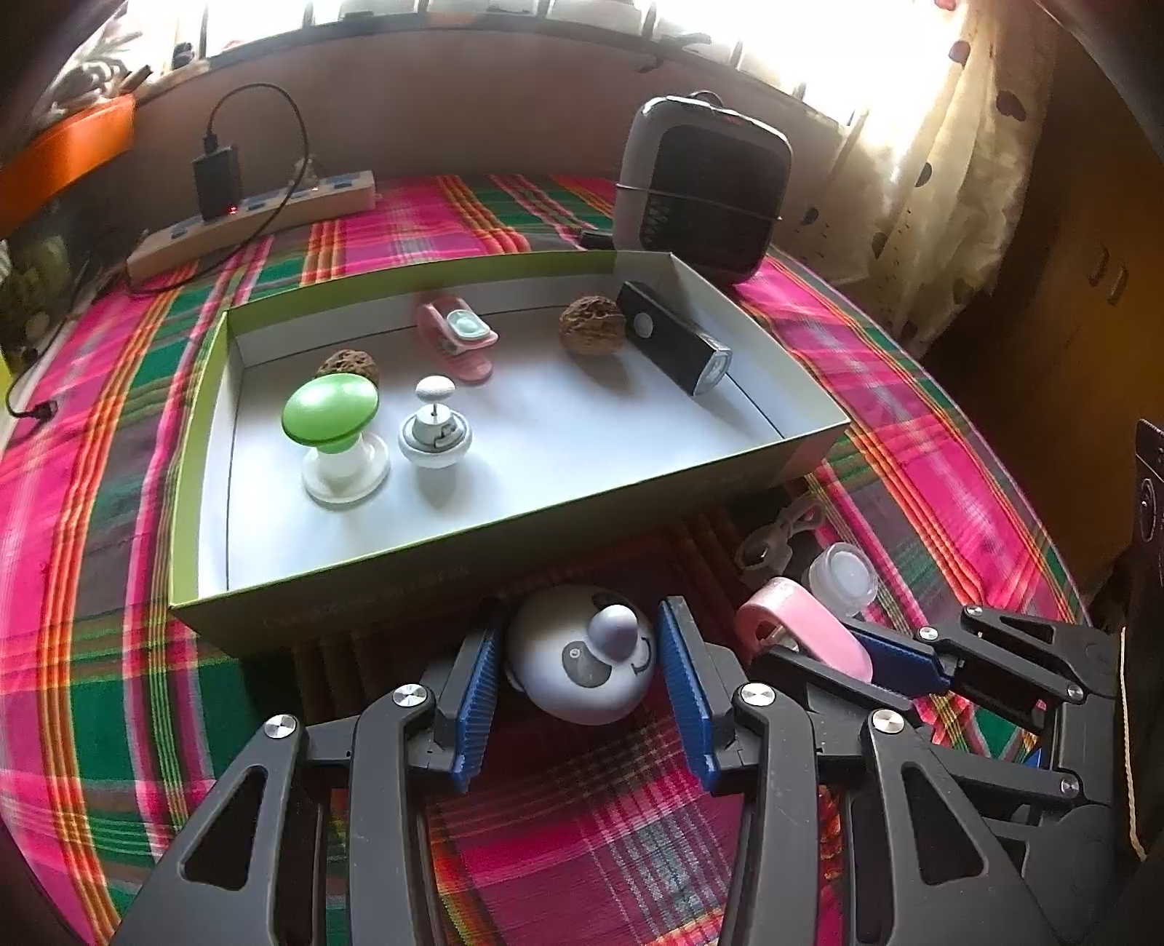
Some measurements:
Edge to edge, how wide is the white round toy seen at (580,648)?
3.8 centimetres
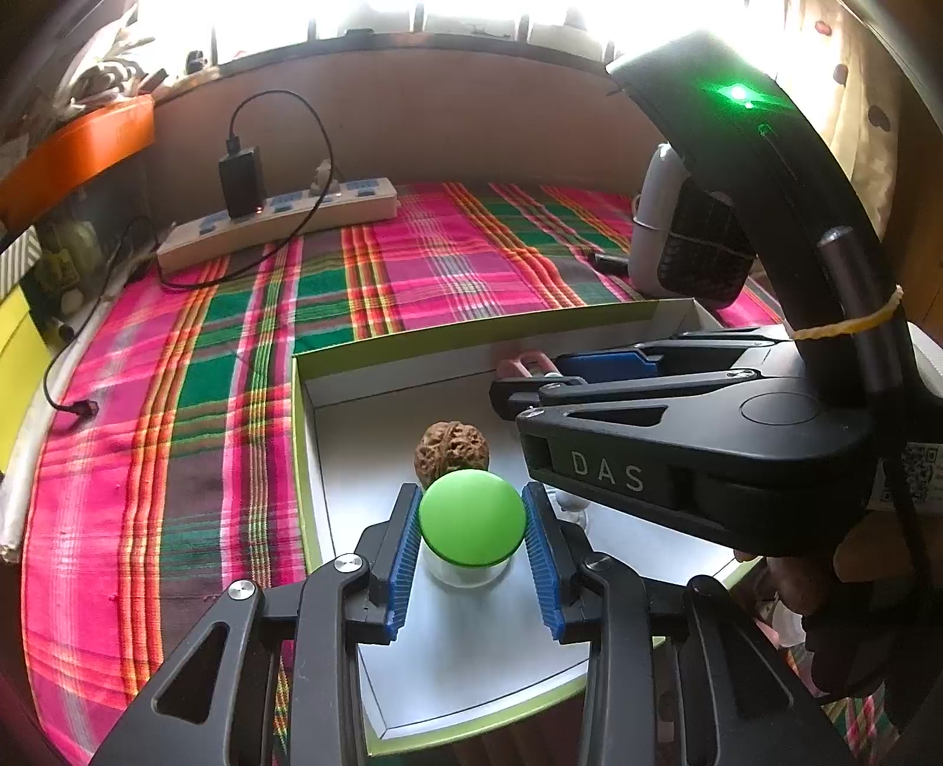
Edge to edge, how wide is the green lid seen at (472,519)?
3.2 centimetres
